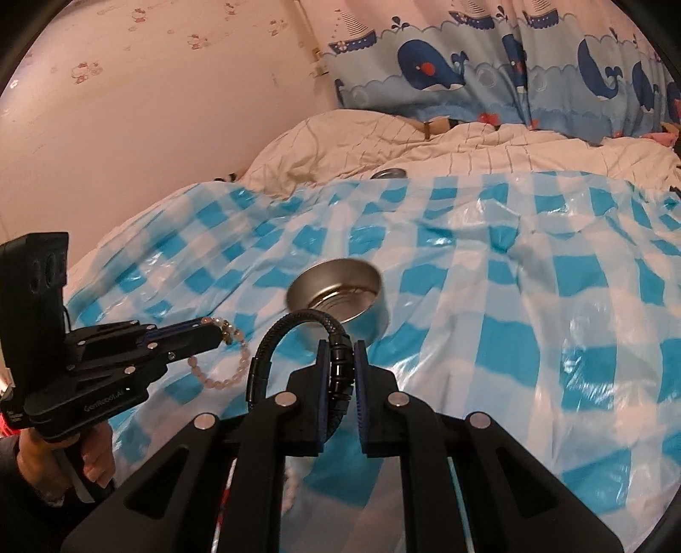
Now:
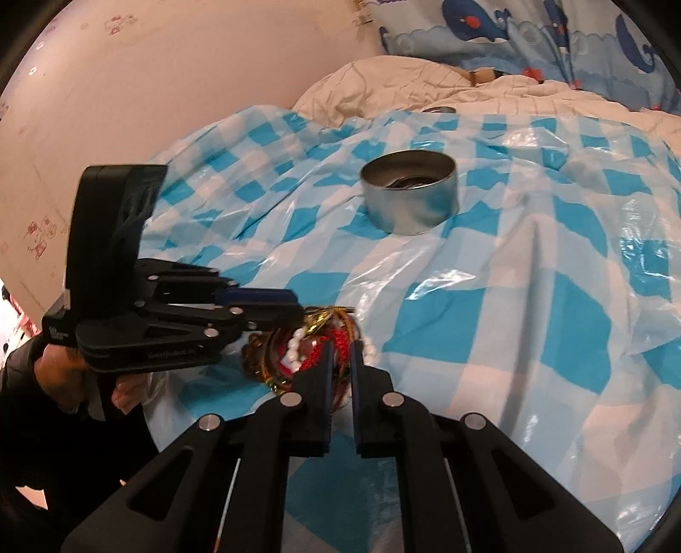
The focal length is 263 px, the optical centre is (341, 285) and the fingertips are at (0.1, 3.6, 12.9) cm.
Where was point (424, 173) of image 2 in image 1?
[357, 282]
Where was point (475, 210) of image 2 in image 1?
[400, 334]
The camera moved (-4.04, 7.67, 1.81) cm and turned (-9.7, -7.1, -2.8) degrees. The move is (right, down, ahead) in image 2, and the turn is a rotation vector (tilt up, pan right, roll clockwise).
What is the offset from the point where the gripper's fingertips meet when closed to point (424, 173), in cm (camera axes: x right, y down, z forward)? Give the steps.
Same point in image 1: (357, 282)
Lens distortion: too large to triangulate
Depth by eye ~ 26.3 cm
Right of the camera ~ 9.3 cm
Down from the camera ~ -12.5 cm
From the fingertips = (right, down, depth) - fingertips = (9.3, -12.5, 26.3) - (0.1, 3.6, 12.9) = (9.2, -16.1, 13.4) cm
Would the fingertips close on that exact spot? no
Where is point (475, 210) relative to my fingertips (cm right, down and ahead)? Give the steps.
Same point in image 1: (400, 334)
Lens distortion: too large to triangulate
Depth by eye ~ 20.8 cm
Right of the camera ~ 12.0 cm
Down from the camera ~ -6.8 cm
From the fingertips = (right, down, depth) - fingertips = (12.0, -6.8, 20.8) - (0.1, 3.6, 12.9) = (11.9, -10.4, 7.9) cm
Would the fingertips close on that exact spot? no
